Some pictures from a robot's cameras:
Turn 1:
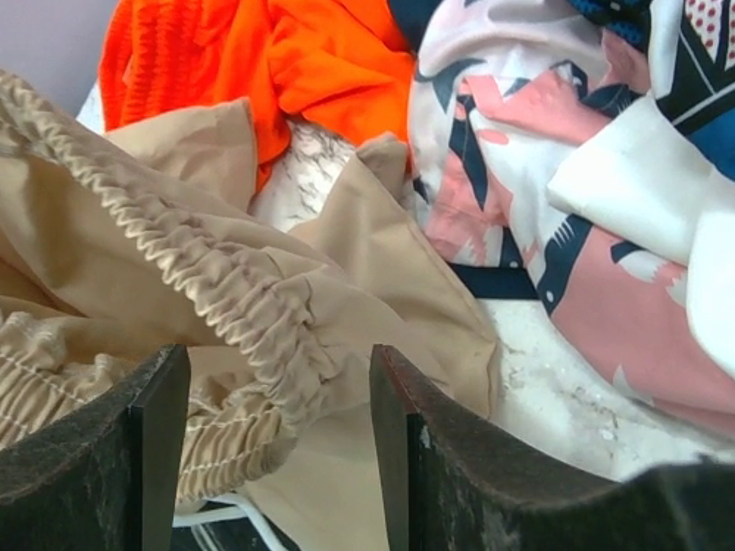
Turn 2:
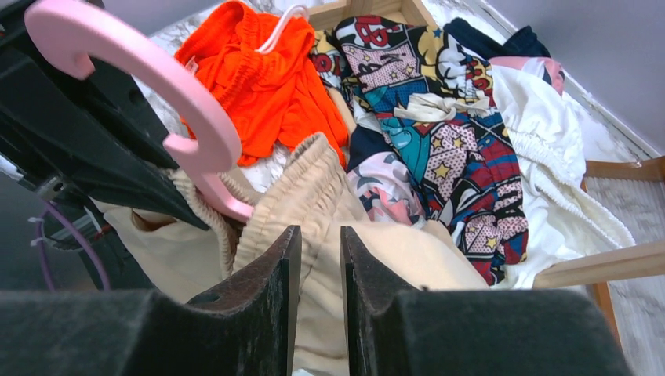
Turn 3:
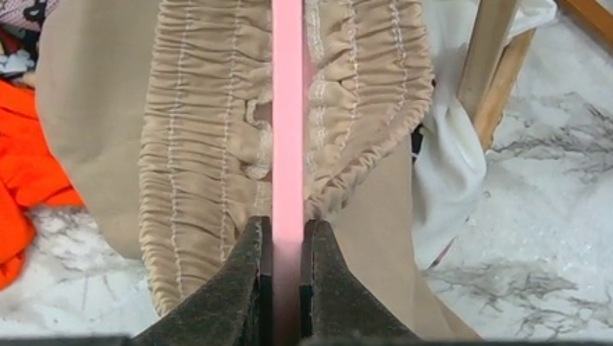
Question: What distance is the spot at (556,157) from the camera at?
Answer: 50.4 cm

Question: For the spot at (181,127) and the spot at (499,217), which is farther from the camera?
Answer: the spot at (499,217)

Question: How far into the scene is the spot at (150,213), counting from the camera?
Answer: 18.8 cm

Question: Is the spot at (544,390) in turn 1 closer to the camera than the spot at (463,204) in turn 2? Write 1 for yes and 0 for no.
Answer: 1

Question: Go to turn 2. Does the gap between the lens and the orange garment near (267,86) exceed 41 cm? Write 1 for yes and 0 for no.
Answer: 1

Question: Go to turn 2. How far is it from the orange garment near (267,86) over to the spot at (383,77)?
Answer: 17.7 cm

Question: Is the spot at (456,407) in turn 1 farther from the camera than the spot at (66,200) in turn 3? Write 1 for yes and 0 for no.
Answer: 0

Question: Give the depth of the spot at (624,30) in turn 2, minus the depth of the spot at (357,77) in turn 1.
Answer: 15.0 cm

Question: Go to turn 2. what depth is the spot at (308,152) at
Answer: 22.7 cm

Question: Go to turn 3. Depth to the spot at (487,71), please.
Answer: 35.1 cm

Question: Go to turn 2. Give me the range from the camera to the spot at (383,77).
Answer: 50.1 cm

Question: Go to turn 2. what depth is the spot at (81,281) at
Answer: 46.7 cm

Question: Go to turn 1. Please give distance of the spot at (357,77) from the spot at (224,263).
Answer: 27.5 cm

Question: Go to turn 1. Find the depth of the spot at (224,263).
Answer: 15.5 cm

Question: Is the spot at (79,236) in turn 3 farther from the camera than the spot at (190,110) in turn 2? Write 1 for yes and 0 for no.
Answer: 1

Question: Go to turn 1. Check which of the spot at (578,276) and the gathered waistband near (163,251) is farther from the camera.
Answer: the spot at (578,276)

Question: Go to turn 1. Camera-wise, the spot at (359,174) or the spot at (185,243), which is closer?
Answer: the spot at (185,243)

